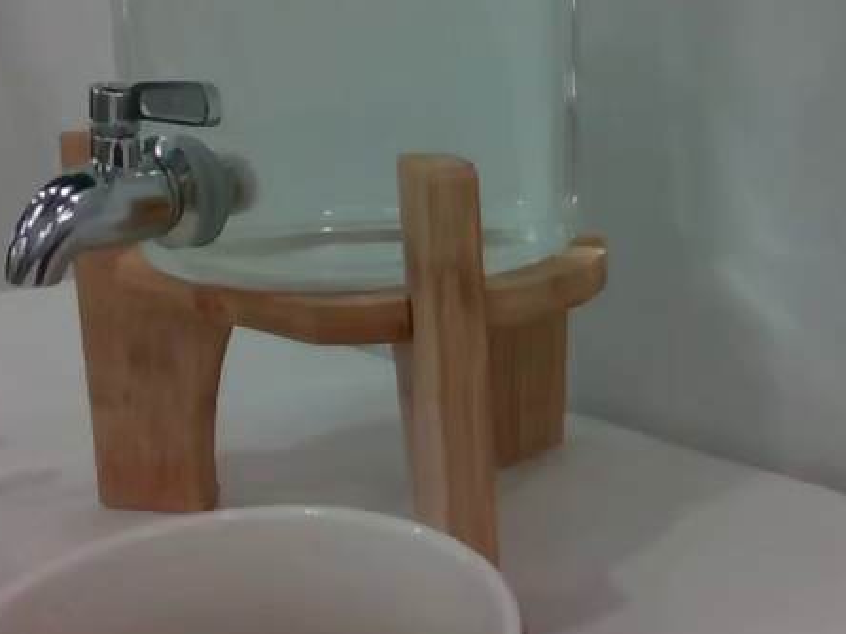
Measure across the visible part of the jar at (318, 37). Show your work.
Real size ≈ 13.9 cm
Opposite edges: (116, 37), (572, 37)
Size in pixels = 572 - 116 = 456 px
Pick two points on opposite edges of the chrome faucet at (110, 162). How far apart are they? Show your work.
Real size ≈ 4.3 cm
Opposite edges: (92, 88), (131, 242)
Size in pixels = sqrt((131 - 92)^2 + (242 - 88)^2) = 159 px
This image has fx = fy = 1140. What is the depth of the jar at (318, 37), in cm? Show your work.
Depth = focal length * real size / size in pixels = 1140 * 13.9 / 456 = 34.8 cm
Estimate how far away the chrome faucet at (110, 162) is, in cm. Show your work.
Depth = focal length * real size / size in pixels = 1140 * 4.3 / 159 = 30.8 cm
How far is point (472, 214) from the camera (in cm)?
29.4
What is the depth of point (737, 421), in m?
0.477
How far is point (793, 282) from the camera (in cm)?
44.5
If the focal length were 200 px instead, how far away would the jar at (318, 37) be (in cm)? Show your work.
Depth = focal length * real size / size in pixels = 200 * 13.9 / 456 = 6.1 cm
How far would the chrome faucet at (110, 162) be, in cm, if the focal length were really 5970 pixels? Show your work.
Depth = focal length * real size / size in pixels = 5970 * 4.3 / 159 = 161.5 cm
